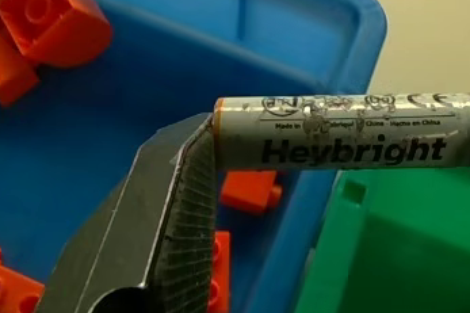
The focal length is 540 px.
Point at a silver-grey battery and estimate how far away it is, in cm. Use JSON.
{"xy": [347, 133], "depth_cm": 9.6}
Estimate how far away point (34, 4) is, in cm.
20.7
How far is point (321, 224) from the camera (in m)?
0.155
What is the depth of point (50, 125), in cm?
20.9
